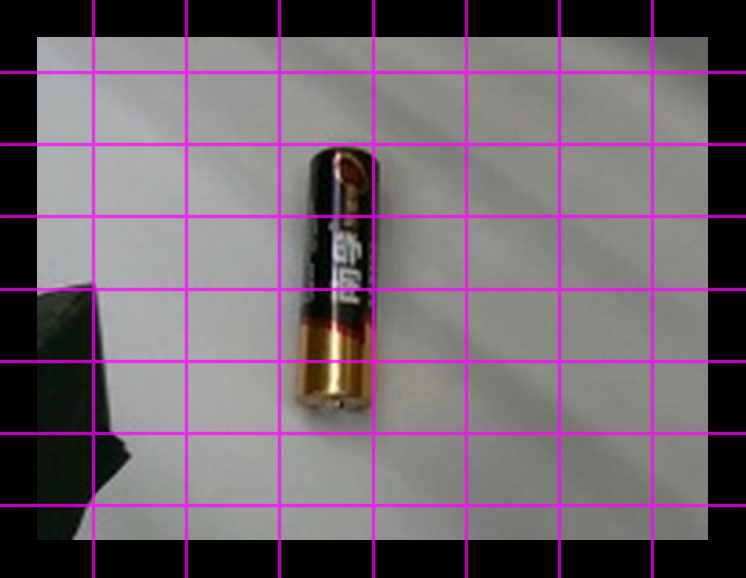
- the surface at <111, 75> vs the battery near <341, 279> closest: the battery near <341, 279>
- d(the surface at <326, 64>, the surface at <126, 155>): 4.9cm
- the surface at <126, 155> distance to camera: 17.0cm
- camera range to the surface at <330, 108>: 17.2cm
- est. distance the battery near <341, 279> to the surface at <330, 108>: 4.5cm
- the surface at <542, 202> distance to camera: 16.1cm
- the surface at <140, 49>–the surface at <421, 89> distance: 6.6cm
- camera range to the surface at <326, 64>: 17.6cm
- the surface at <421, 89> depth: 17.2cm
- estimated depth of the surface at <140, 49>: 18.0cm
